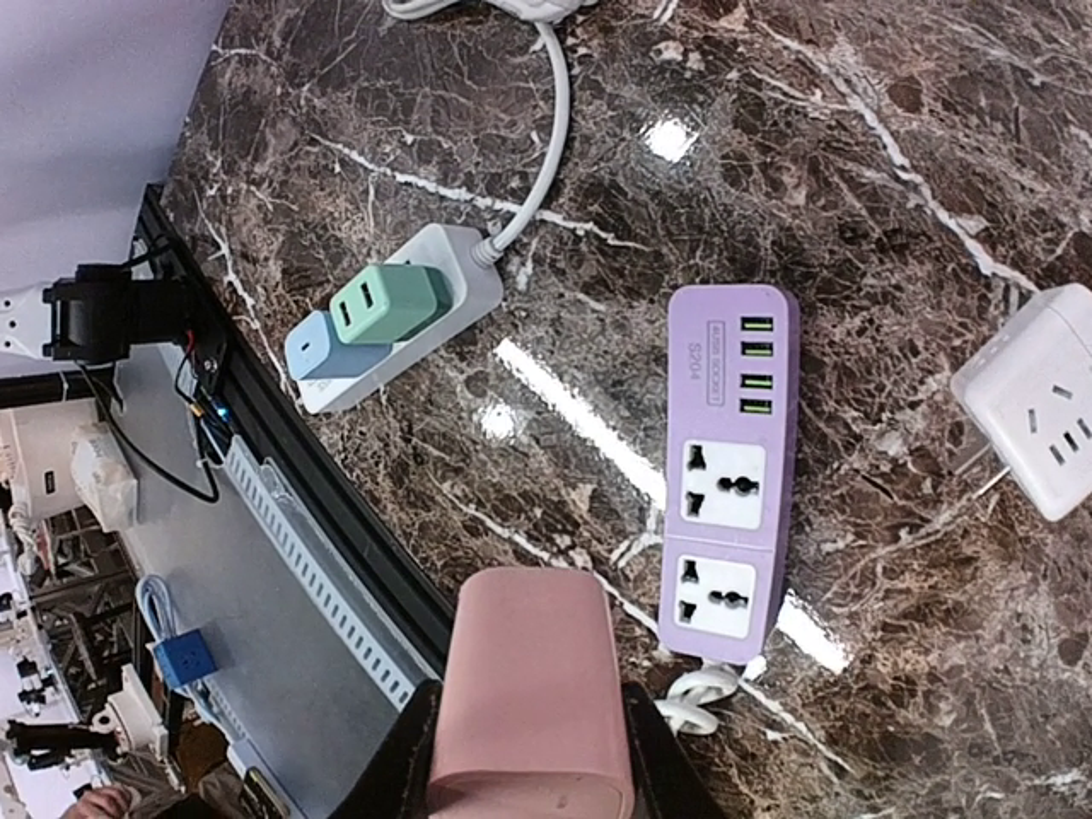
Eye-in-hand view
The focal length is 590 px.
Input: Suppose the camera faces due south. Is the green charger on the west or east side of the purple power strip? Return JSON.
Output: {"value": "east"}
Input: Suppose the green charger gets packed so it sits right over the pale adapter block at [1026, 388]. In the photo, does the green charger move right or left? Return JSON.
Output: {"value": "right"}
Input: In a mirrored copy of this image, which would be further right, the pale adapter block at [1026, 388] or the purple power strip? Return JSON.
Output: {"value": "the purple power strip"}
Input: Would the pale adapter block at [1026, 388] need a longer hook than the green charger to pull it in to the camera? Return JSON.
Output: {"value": "no"}
